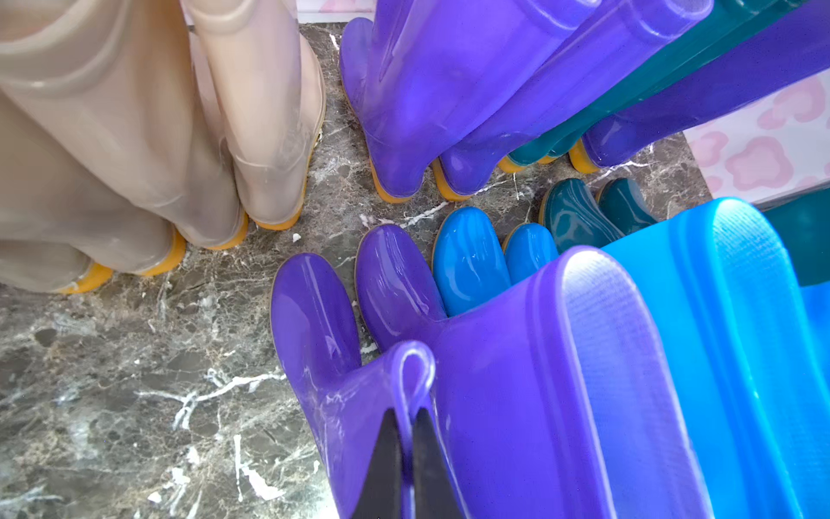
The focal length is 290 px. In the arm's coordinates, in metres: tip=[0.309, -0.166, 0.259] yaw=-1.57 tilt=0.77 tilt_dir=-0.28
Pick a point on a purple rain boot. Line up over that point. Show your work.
Purple rain boot: pixel (433, 65)
Where the gripper would land: (348, 366)
Gap right in the image: about 0.034 m
Gap up in the image: about 0.197 m
Image right, in the arm's axes = (cos(yaw), sin(yaw)) = (cos(-1.57), sin(-1.57)) = (0.001, -1.000)
Image up, in the arm's axes = (-sin(yaw), cos(yaw)) = (1.000, 0.001)
Move = gap right * image right + gap up * image up = 0.034 * (0.001, -1.000) + 0.197 * (1.000, 0.001) = (0.197, -0.034) m
Goal = tip + move = (0.309, -0.166) + (0.197, -0.034) = (0.506, -0.200) m
Length of the move = sqrt(0.197^2 + (-0.034)^2) = 0.200 m
Lined up to begin with (within 0.02 m)? 0.200 >= 0.02, so no
